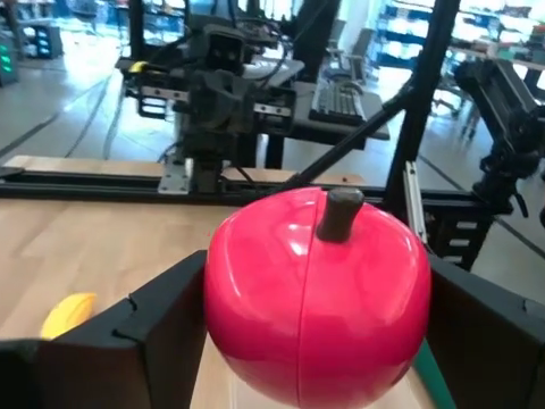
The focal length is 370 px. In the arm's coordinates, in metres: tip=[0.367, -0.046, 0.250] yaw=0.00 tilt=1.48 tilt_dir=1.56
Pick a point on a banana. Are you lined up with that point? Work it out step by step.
Banana: pixel (72, 312)
Going straight down, the gripper lands at: (319, 272)
Gap right in the image: about -0.204 m
Gap up in the image: about 0.198 m (measured in the arm's xy plane; from this camera angle, the point appears below the landing spot)
Image right, in the arm's axes = (cos(yaw), sin(yaw)) = (cos(0.00), sin(0.00)) = (1.000, 0.000)
Image up, in the arm's axes = (-sin(yaw), cos(yaw)) = (0.000, 1.000)
Move = gap right * image right + gap up * image up = -0.204 * (1.000, 0.000) + 0.198 * (0.000, 1.000) = (-0.204, 0.198) m
Goal = tip + move = (0.367, -0.046) + (-0.204, 0.198) = (0.163, 0.152) m
Distance to move = sqrt((-0.204)^2 + 0.198^2) = 0.284 m
Lined up (within 0.02 m)? 0.284 >= 0.02, so no
